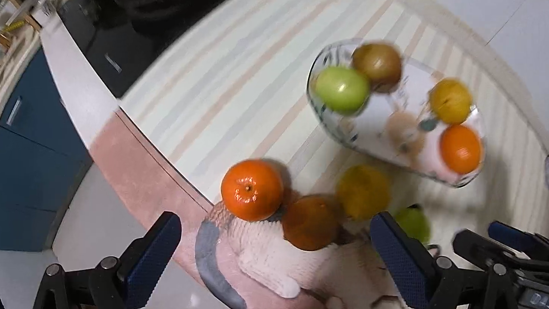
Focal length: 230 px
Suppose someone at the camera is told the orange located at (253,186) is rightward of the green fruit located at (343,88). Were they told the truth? no
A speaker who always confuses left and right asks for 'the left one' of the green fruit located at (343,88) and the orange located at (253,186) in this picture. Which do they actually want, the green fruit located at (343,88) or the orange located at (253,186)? the green fruit
